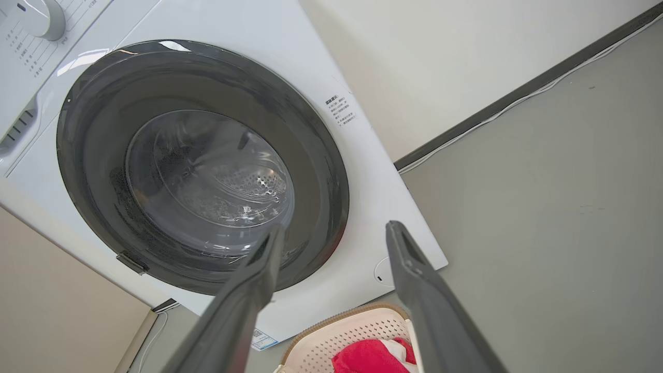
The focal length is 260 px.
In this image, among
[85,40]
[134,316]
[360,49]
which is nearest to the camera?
[85,40]

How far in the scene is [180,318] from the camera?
1.22m

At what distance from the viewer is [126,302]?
1.29m

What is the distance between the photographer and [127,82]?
35.4 cm

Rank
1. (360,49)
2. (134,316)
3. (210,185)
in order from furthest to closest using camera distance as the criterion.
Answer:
(134,316), (360,49), (210,185)

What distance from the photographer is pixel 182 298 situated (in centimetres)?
60.3

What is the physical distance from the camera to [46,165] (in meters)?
0.42

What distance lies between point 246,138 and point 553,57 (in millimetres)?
1015

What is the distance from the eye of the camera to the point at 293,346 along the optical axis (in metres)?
0.53

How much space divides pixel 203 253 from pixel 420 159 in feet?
2.58

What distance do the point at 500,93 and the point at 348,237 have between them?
0.77 meters

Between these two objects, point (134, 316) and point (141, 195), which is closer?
point (141, 195)

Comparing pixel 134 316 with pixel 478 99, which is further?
pixel 134 316

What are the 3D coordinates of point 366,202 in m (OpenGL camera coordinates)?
(0.067, -0.030, -0.491)

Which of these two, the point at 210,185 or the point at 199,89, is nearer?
the point at 199,89

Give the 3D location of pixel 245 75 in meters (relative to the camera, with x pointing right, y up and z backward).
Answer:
(-0.116, 0.150, -0.341)

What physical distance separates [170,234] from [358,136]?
425 millimetres

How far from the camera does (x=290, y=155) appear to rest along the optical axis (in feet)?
1.33

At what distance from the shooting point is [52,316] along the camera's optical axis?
1033mm

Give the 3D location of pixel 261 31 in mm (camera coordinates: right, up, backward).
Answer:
(-100, 222, -358)

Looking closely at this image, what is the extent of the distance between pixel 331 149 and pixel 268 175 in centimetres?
16.1

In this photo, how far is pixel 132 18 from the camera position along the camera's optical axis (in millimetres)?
346

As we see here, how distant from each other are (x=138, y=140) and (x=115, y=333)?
1.35m
